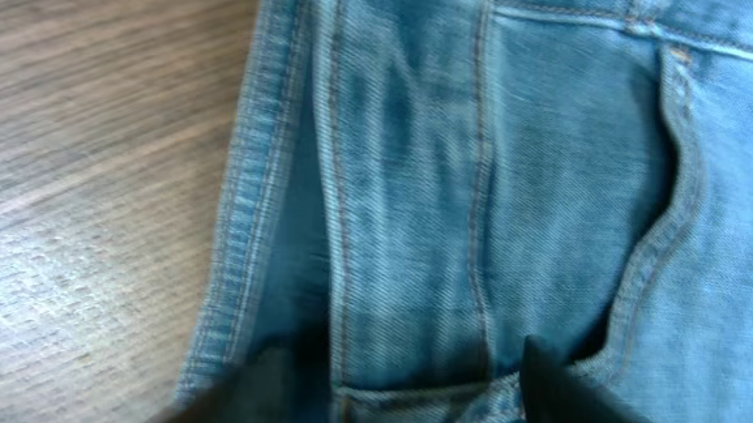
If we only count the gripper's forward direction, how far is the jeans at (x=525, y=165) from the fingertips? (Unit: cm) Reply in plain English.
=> The along-axis distance from the fingertips to the jeans works out to 3.5 cm.
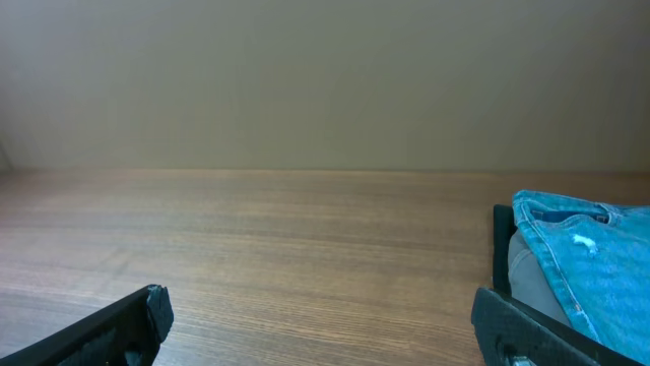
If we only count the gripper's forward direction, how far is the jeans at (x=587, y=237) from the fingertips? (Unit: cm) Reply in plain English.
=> The along-axis distance from the fingertips to the jeans at (x=587, y=237) works out to 21.0 cm.
